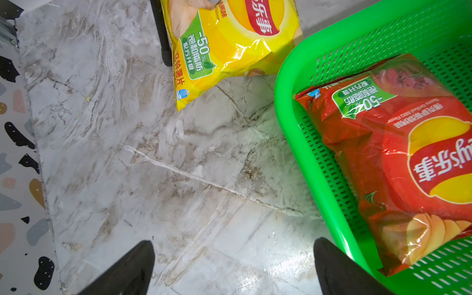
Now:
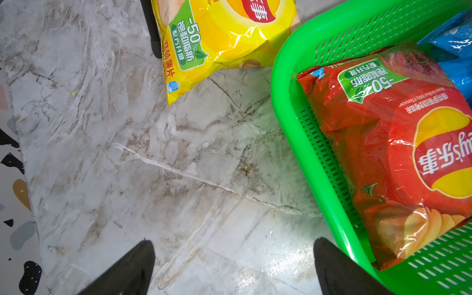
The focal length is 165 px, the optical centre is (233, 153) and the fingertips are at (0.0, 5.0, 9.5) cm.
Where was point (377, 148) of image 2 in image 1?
[374, 158]
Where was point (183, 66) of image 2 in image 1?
[192, 75]
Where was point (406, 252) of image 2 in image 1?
[411, 257]
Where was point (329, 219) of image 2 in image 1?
[328, 221]
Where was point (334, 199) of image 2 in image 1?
[333, 203]
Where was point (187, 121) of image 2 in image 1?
[194, 125]
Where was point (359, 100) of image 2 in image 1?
[352, 117]
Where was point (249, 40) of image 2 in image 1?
[254, 52]
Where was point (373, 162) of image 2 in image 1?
[371, 171]
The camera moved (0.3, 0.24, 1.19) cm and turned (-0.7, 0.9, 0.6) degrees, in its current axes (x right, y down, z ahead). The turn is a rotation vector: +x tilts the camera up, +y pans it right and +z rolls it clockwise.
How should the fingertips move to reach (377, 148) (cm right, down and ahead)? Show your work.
Same point in image 1: (374, 158)
Lens distortion: small
Without the rotation = (374, 158) rotated by (0.7, -0.9, -0.6) degrees = (370, 154)
Parallax in x = 370 - 377 = -7 px, too small to triangulate
Depth by eye: about 15.4 cm
Right of the camera = (x - centre x) * depth / focal length = (377 - 233) * 15.4 / 165 = 13.4 cm
Down from the camera = (y - centre y) * depth / focal length = (148 - 153) * 15.4 / 165 = -0.5 cm
From the fingertips = (right, down, depth) - fingertips = (13.4, -0.5, 15.4) - (0.0, 5.0, 9.5) = (13.4, -5.5, 5.9) cm
Between the fingers? no
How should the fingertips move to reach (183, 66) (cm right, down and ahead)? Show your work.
Same point in image 1: (192, 75)
Lens distortion: small
Without the rotation = (192, 75) rotated by (0.7, -0.9, -0.6) degrees = (188, 73)
Parallax in y = 73 - 66 = 7 px, too small to triangulate
Depth by eye: about 19.1 cm
Right of the camera: about -5.8 cm
Down from the camera: about -9.4 cm
From the fingertips = (right, down, depth) - fingertips = (-5.8, -9.4, 19.1) - (0.0, 5.0, 9.5) = (-5.8, -14.4, 9.6) cm
Between the fingers? no
